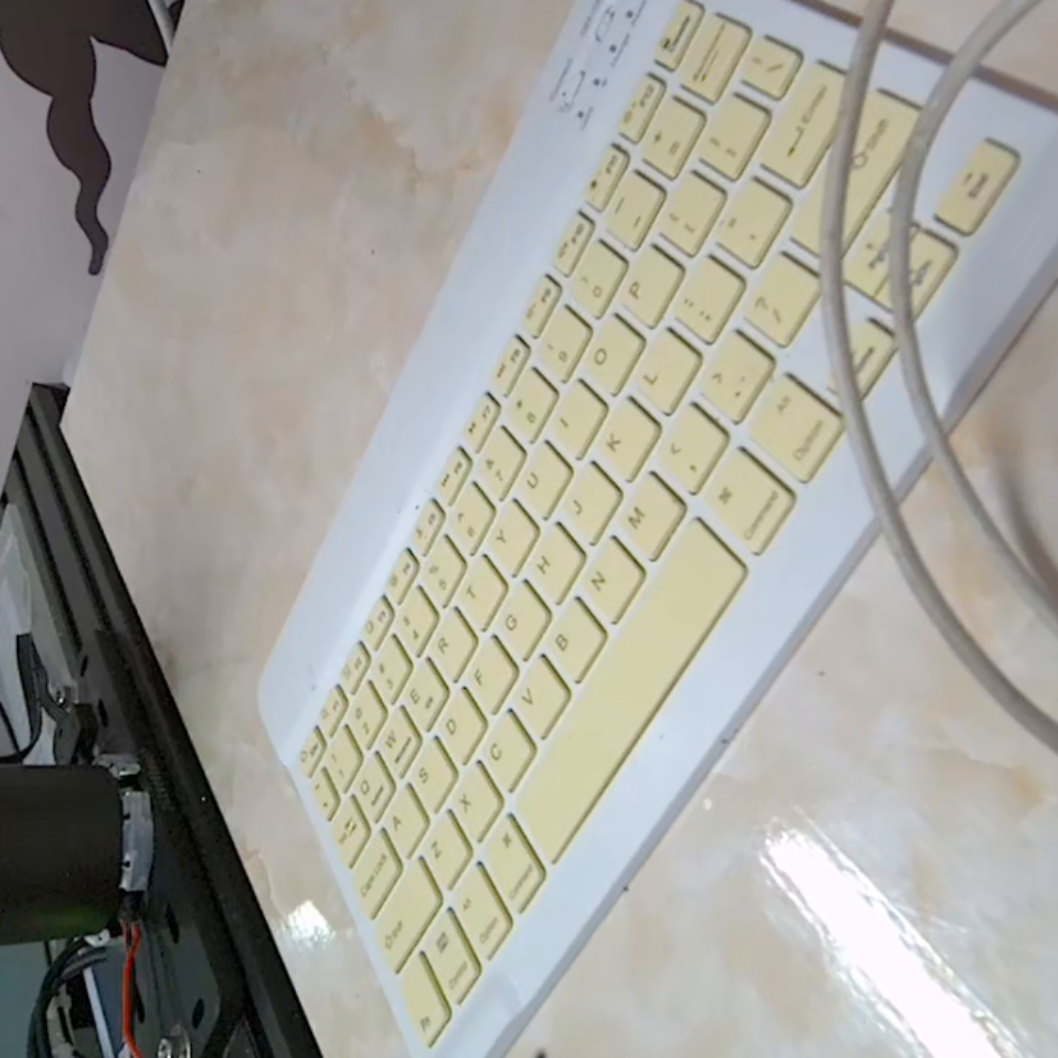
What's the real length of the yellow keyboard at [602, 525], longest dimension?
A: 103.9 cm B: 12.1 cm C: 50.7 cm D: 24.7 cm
D
